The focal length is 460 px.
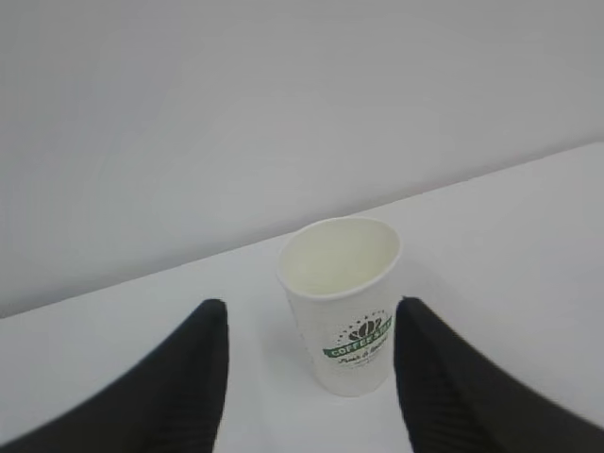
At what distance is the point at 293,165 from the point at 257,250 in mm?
107

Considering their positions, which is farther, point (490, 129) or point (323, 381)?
point (490, 129)

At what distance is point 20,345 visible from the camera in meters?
0.45

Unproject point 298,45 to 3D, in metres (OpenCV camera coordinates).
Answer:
(-0.003, -0.165, 0.466)

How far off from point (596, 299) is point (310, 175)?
0.31 metres

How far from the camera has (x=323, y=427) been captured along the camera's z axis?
33.5 centimetres

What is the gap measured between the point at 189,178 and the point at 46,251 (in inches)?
6.63

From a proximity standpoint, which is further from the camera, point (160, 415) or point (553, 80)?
point (553, 80)

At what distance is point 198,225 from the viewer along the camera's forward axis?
0.54 metres

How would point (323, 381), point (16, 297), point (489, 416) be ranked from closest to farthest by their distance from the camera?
1. point (489, 416)
2. point (323, 381)
3. point (16, 297)

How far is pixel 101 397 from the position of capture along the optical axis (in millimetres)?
75

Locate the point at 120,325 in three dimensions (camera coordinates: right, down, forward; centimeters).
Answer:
(-17.8, 11.2, 45.8)

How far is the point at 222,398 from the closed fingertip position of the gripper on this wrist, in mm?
25

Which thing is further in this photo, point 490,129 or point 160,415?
point 490,129

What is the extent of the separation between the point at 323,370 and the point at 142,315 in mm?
213

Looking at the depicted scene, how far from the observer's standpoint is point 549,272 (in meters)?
0.44

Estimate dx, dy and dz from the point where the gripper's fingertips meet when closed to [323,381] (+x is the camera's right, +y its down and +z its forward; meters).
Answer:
(0.014, 0.096, 0.240)

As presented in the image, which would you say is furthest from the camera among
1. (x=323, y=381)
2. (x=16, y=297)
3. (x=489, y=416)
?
(x=16, y=297)

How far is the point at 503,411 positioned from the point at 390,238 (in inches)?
10.51

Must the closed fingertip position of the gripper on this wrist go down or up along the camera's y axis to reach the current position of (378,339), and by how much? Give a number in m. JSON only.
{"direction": "down", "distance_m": 0.055}

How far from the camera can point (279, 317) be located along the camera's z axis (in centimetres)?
43.7

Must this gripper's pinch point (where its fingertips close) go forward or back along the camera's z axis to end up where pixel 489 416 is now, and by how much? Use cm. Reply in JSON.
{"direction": "back", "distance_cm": 5.0}

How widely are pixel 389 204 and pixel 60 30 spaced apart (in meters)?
0.39

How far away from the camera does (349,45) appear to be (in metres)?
0.48

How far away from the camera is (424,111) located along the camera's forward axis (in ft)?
1.82

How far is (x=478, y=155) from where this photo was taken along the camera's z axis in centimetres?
61.4

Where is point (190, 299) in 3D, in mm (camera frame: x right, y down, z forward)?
(-115, 91, 478)
